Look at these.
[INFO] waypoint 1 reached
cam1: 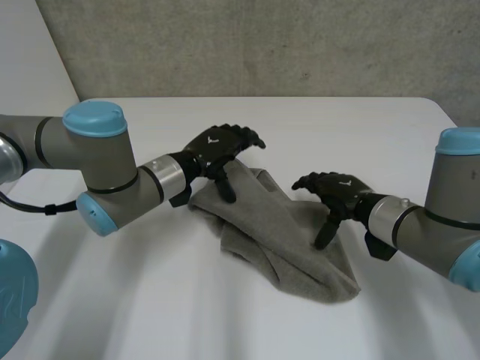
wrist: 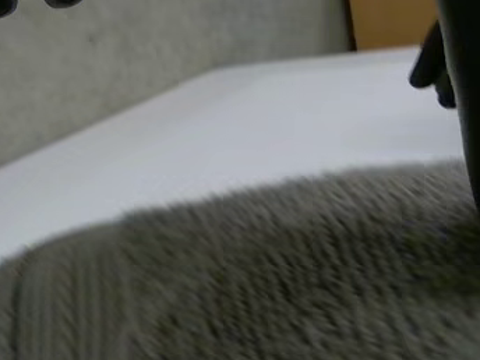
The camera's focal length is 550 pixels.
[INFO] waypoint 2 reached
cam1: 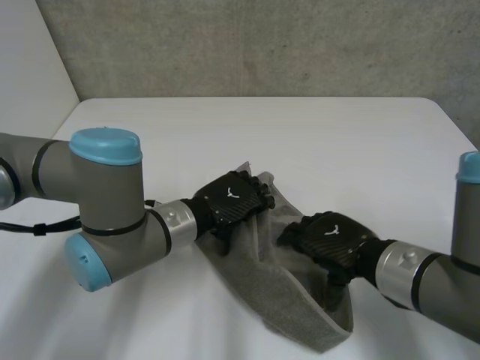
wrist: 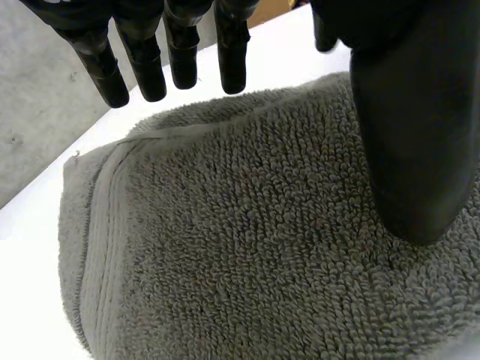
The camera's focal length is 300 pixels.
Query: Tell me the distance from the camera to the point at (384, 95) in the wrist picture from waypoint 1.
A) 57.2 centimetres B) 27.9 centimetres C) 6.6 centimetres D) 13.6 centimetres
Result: A
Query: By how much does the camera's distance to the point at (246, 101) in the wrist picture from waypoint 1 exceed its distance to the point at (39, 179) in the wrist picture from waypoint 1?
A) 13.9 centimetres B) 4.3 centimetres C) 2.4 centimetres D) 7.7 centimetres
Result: A
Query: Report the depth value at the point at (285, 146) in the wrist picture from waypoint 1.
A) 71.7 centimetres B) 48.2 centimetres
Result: B
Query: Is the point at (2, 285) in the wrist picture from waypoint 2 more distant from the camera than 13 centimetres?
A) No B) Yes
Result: B
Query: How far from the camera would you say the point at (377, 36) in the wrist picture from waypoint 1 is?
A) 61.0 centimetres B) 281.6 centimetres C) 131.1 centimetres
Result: C
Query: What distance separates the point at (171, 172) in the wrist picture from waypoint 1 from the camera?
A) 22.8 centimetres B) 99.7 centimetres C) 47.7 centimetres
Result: C
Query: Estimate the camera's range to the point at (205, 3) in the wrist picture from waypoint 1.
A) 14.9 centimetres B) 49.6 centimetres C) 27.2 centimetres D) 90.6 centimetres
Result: D
